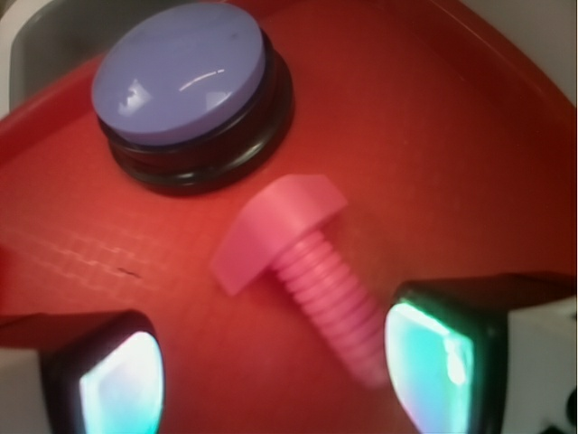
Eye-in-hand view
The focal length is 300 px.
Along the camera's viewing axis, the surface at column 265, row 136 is twelve centimetres out.
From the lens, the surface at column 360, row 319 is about eight centimetres away.
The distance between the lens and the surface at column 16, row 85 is nineteen centimetres.
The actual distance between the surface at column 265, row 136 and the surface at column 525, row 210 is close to ten centimetres.
